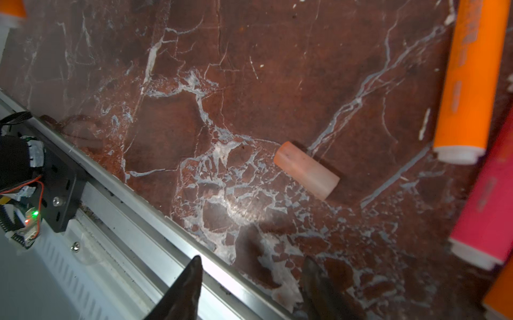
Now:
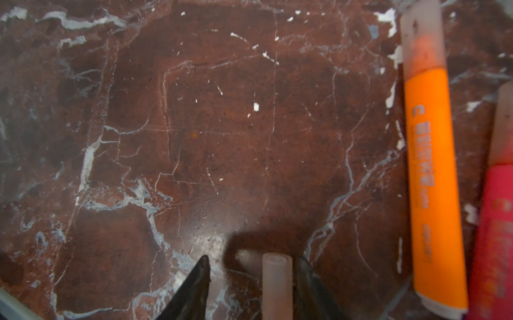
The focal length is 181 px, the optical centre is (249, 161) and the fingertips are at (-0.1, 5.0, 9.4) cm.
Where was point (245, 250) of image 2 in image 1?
[276, 124]
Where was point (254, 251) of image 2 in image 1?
[284, 124]
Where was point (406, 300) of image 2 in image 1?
[422, 162]
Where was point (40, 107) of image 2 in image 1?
[116, 17]
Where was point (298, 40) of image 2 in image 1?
out of view
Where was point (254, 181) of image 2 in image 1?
[292, 65]
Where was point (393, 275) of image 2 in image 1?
[414, 141]
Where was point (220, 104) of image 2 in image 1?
out of view
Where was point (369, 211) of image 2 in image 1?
[401, 86]
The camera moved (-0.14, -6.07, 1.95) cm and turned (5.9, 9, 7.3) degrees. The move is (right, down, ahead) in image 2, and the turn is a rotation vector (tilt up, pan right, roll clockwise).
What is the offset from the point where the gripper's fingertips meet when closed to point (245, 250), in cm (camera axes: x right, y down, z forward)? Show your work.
Same point in image 1: (276, 124)
Lens distortion: small
Corrected for the turn = (276, 124) rotated by (-5.9, -9, -7.3) degrees = (244, 142)
Parallax in y = 142 − 250 = -108 px
Pixels from centre = 142 − 161 = -19 px
Depth = (focal length × move down − pixels from centre × move ahead) / parallax = (181 × (-6.07) − (-19) × 1.95) / (-108) = (-1098.67 − (-37.05)) / (-108) = -1061.62 / (-108) = 9.8 cm
Right of the camera ≈ -0.2 cm
Down from the camera ≈ 4.5 cm
Offset = (right, down, depth) − fingertips = (-0.2, 4.5, 9.8) − (-0.1, 5.0, 9.4) = (-0.1, -0.5, 0.4) cm
Would closing now pinch that exact spot? maybe
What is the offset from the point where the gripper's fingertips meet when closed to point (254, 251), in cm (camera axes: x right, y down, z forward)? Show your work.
Same point in image 1: (284, 124)
Lens distortion: small
Corrected for the turn = (284, 124) rotated by (-5.9, -9, -7.3) degrees = (251, 141)
Parallax in y = 141 − 251 = -110 px
Pixels from centre = 141 − 161 = -20 px
Depth = (focal length × move down − pixels from centre × move ahead) / parallax = (181 × (-6.07) − (-20) × 1.95) / (-110) = (-1098.67 − (-39)) / (-110) = -1059.67 / (-110) = 9.6 cm
Right of the camera ≈ 0.3 cm
Down from the camera ≈ 4.5 cm
Offset = (right, down, depth) − fingertips = (0.3, 4.5, 9.6) − (-0.1, 5.0, 9.4) = (0.4, -0.5, 0.2) cm
Would closing now pinch that exact spot? yes
